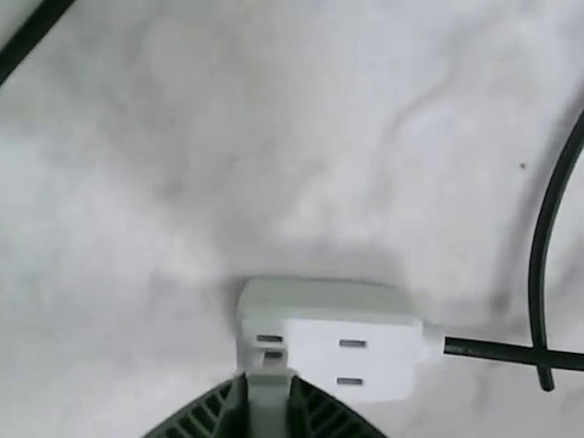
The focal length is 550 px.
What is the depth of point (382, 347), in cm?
15.6
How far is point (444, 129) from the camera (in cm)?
13.4
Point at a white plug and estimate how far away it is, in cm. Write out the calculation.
Pixel: (352, 337)
Opposite edges: (239, 334), (442, 348)
Span in the image = √((442 − 239)² + (348 − 334)²) = 203 px
True span ≈ 5.9 cm
Depth = focal length × true span / span in the image = 550 × 5.9 / 203 = 16.0 cm
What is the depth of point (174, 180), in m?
0.143
